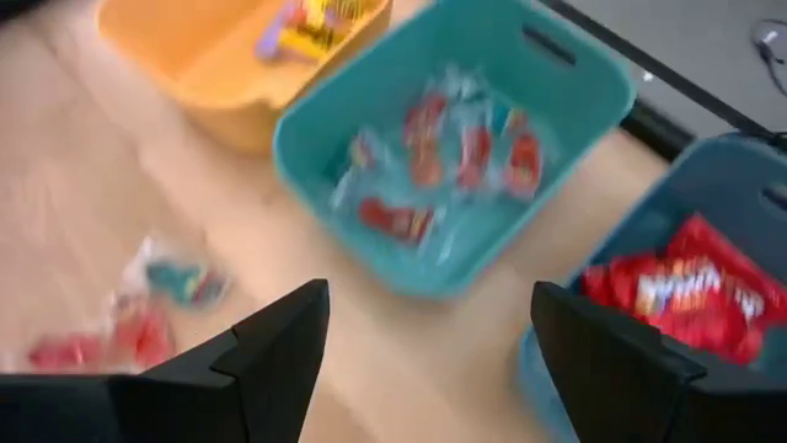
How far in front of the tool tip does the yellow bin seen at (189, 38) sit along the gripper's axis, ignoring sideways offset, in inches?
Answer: 10 in
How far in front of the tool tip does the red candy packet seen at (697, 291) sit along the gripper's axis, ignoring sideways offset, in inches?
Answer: 5 in
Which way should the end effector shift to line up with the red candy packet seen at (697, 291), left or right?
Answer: Right
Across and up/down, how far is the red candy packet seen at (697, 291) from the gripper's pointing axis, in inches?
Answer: Right: 7 in / down: 3 in
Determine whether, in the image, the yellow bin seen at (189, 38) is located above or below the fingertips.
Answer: Above
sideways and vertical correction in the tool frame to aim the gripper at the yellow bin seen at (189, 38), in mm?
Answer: Left: 179 mm / up: 85 mm
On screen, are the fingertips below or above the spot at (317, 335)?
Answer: Above
